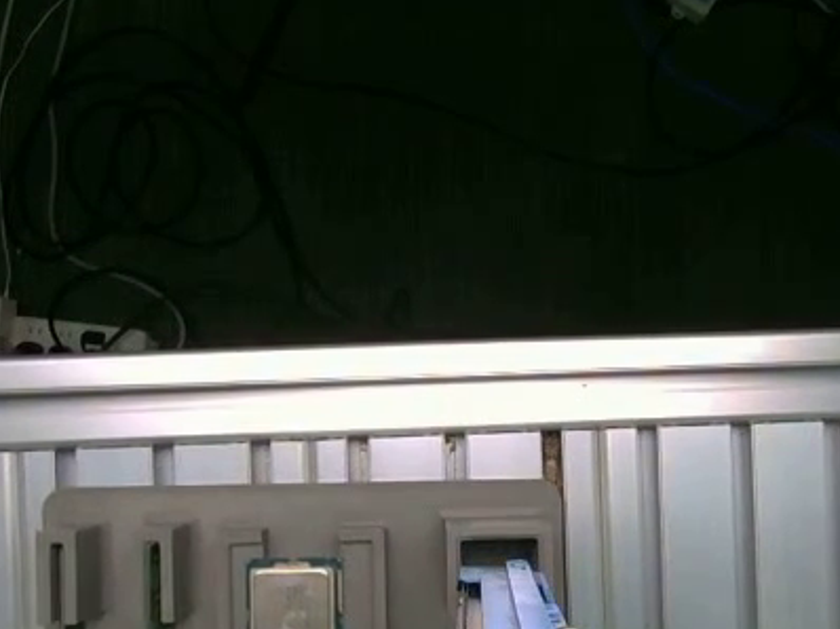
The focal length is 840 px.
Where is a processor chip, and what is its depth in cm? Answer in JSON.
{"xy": [292, 596], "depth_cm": 32.2}
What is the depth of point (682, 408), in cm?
34.9
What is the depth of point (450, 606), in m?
0.33
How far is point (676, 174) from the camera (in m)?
1.20
